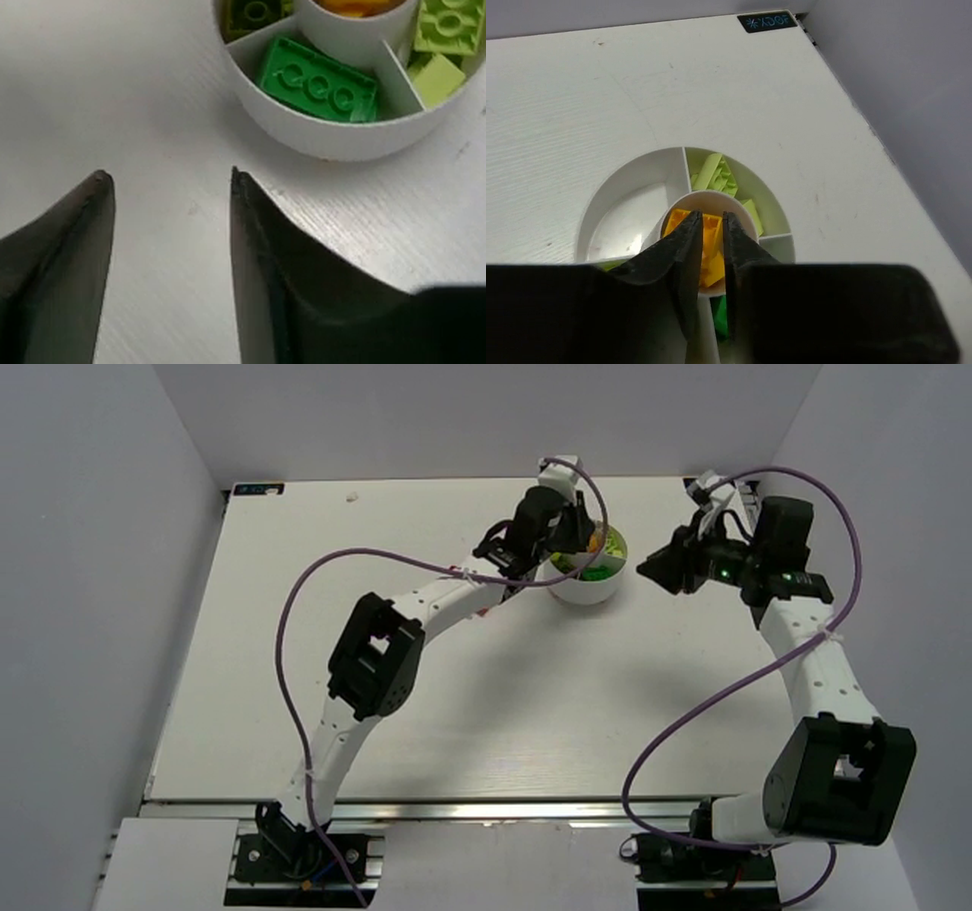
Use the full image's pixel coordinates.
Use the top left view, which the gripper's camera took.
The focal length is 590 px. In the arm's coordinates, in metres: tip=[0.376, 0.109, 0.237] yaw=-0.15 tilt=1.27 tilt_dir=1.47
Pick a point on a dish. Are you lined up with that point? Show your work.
Dish: at (345, 145)
Where the gripper would land, going straight down: (238, 282)
Error right in the picture ≈ 0.061 m
Error up in the picture ≈ 0.062 m
Picture right, in the arm's axes = (cos(yaw), sin(yaw)) = (cos(-0.15), sin(-0.15)) = (0.989, -0.149)
Picture up, in the arm's axes = (-sin(yaw), cos(yaw)) = (0.149, 0.989)
Move = error right · picture right + error up · picture up = 0.061 · (0.989, -0.149) + 0.062 · (0.149, 0.989) = (0.070, 0.052) m
Target = tip + move = (0.376, 0.109) + (0.070, 0.052) = (0.446, 0.161) m
Distance to move = √(0.070² + 0.052²) = 0.087 m
Lined up (within 0.02 m)? 0.087 ≥ 0.02, so no
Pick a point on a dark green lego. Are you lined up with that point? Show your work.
Dark green lego: at (319, 82)
Where the gripper would land, going straight down: (238, 282)
Error right in the picture ≈ 0.050 m
Error up in the picture ≈ 0.095 m
Picture right, in the arm's axes = (cos(yaw), sin(yaw)) = (cos(-0.15), sin(-0.15)) = (0.989, -0.149)
Picture up, in the arm's axes = (-sin(yaw), cos(yaw)) = (0.149, 0.989)
Move = error right · picture right + error up · picture up = 0.050 · (0.989, -0.149) + 0.095 · (0.149, 0.989) = (0.064, 0.087) m
Target = tip + move = (0.376, 0.109) + (0.064, 0.087) = (0.440, 0.196) m
Distance to move = √(0.064² + 0.087²) = 0.108 m
Lined up (within 0.02 m)? 0.108 ≥ 0.02, so no
